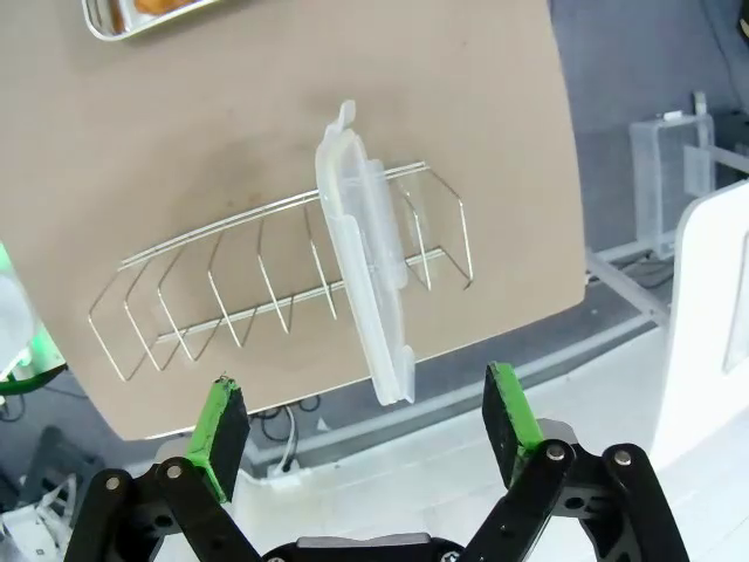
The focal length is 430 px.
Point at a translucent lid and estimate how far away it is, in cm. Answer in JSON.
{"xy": [352, 184], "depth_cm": 23.6}
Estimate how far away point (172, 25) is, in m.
0.281
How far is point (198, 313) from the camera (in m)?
0.395
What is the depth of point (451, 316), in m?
0.442
